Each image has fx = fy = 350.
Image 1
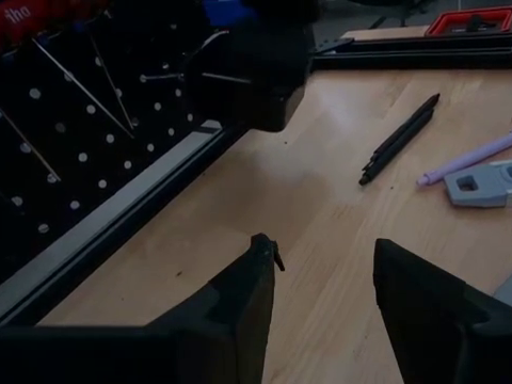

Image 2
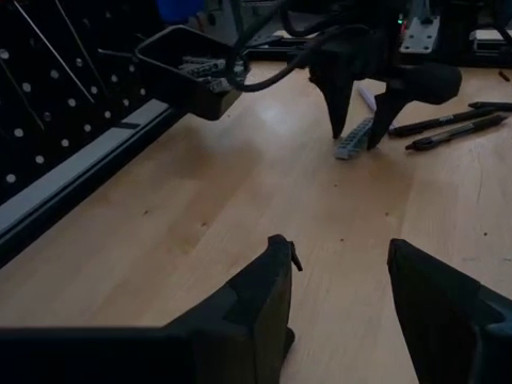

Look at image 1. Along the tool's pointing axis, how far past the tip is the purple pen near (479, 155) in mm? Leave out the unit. 212
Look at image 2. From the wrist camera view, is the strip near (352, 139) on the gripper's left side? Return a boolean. false
